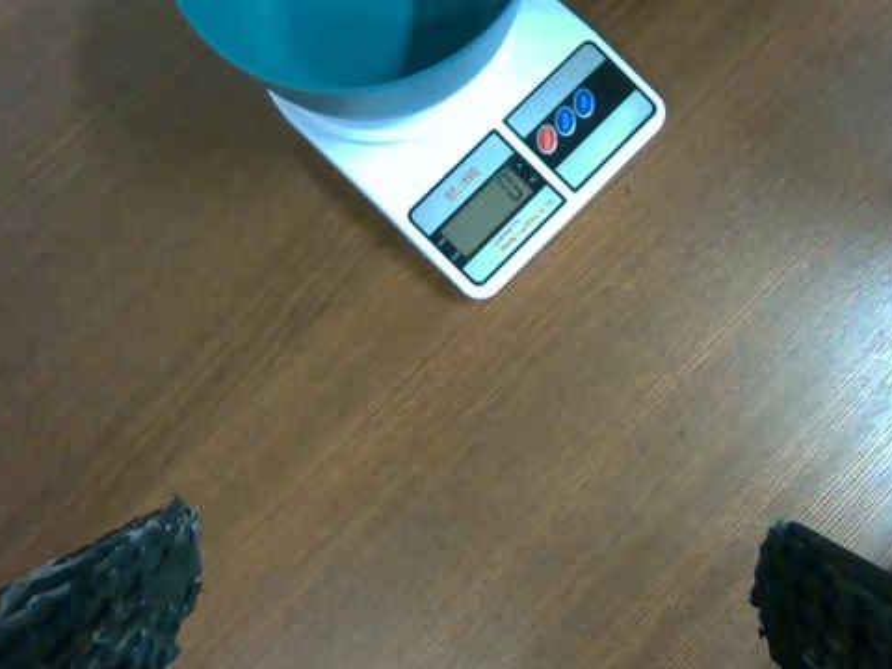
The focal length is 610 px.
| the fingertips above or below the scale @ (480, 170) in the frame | Below. |
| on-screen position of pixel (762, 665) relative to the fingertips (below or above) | Below. |
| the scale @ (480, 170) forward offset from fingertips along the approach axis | 0.26m. |
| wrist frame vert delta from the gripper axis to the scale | 0.01m up. |
